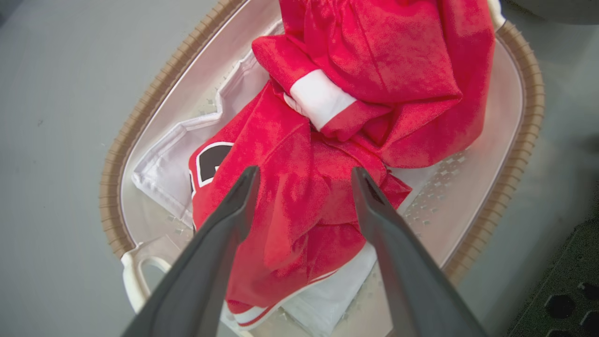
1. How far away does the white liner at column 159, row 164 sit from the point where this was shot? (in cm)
Estimated at 17.7 cm.
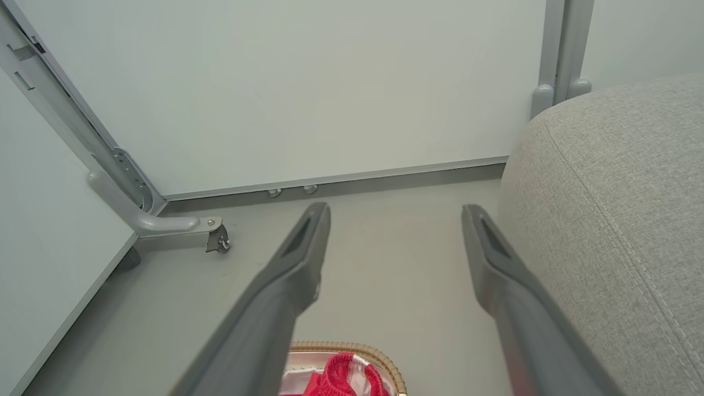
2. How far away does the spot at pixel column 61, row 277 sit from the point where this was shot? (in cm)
Estimated at 62.3 cm.
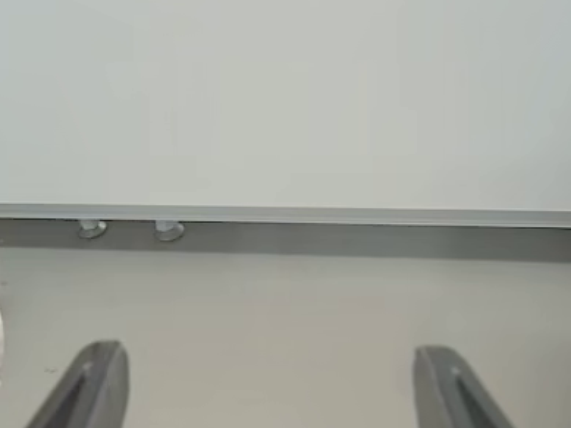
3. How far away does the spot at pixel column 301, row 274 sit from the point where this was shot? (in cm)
Estimated at 77.3 cm.
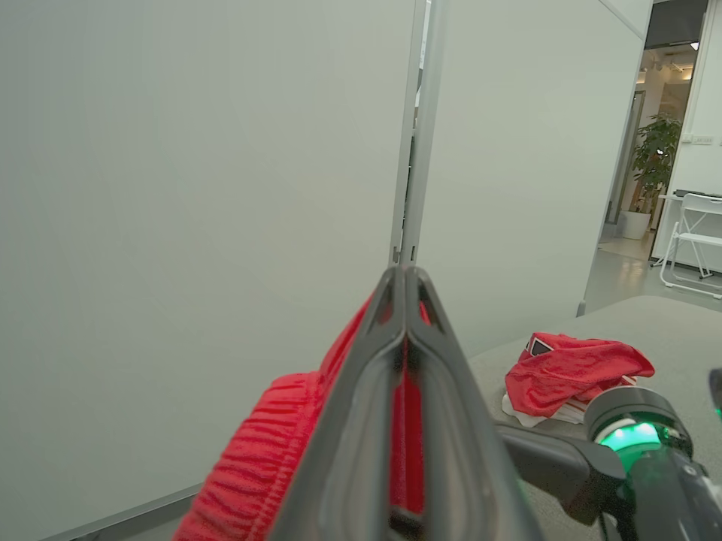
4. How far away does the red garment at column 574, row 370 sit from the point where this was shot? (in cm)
Estimated at 44.0 cm.
